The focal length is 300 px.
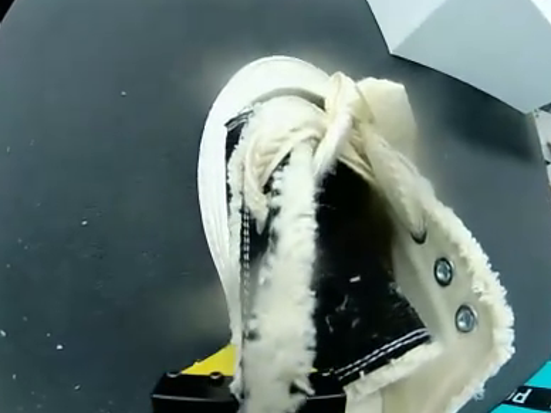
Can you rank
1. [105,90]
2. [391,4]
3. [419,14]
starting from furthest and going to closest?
[391,4] → [419,14] → [105,90]

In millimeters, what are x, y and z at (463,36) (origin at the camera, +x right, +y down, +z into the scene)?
(170, -157, 197)

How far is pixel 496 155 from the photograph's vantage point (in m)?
0.26

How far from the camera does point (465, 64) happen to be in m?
0.24

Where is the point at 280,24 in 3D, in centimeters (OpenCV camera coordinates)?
(0.7, -14.5, 20.6)

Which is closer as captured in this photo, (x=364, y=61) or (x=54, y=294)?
(x=54, y=294)

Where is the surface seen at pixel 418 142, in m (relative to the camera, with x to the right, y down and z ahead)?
(0.116, -0.054, 0.221)

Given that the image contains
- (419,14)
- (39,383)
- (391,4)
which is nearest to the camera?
(39,383)

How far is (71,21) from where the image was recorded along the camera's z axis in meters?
0.16

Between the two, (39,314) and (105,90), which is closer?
(39,314)

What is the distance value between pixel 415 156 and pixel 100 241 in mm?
226

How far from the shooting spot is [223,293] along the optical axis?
0.15m

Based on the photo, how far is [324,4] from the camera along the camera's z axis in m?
0.23

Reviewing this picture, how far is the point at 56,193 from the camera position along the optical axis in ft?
0.45

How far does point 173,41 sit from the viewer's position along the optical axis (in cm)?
17.8

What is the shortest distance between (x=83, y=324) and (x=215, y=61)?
0.18 m

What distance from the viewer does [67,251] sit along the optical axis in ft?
0.44

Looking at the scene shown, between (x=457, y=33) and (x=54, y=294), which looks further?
(x=457, y=33)

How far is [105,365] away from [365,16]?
0.35m

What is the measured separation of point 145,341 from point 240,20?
0.23 m

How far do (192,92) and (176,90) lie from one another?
10 millimetres

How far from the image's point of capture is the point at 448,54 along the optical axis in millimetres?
228

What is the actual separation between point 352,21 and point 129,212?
9.67 inches
